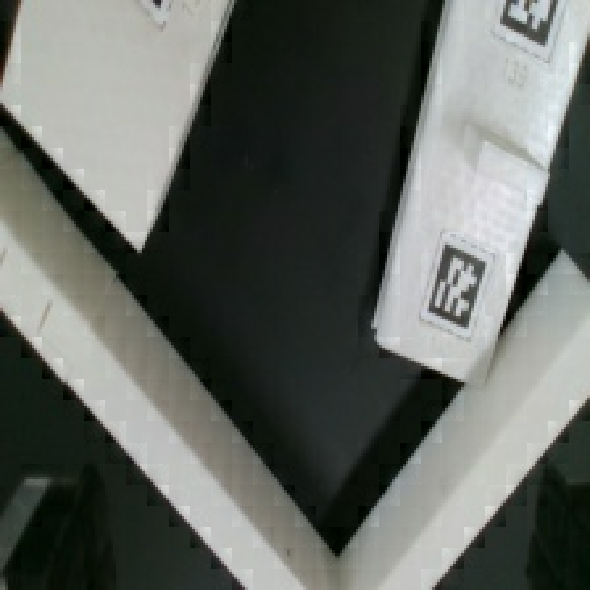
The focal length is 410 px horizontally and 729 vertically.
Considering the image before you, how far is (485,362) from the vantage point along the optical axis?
19.9 cm

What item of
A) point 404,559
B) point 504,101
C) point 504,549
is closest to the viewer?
point 504,101

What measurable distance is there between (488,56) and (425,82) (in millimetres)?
25

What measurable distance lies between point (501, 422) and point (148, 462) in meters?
0.161

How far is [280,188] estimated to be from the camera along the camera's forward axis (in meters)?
0.191

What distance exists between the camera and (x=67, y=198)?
0.191 metres

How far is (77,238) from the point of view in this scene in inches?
7.52

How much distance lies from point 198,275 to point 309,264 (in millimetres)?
54

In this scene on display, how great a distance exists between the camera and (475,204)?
0.181m

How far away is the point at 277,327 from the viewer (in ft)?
0.684

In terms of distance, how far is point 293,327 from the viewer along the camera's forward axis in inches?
8.22

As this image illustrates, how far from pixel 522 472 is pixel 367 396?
7.4 cm

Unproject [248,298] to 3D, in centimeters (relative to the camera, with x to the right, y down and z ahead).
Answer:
(-2.5, 0.2, 20.5)

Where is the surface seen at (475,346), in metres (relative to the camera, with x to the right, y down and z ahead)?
(0.083, 0.015, 0.197)

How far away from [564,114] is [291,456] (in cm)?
16.1

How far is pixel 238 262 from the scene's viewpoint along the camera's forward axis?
20.0 cm

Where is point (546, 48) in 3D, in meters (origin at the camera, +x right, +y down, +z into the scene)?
(0.099, -0.054, 0.166)

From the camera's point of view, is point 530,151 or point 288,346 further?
point 288,346

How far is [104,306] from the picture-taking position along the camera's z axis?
187 mm

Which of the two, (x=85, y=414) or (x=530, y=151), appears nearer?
(x=530, y=151)

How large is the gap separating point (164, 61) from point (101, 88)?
0.024 meters

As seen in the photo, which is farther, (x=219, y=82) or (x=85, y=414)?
(x=85, y=414)

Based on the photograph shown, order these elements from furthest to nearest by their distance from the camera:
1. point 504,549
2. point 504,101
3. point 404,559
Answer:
1. point 504,549
2. point 404,559
3. point 504,101
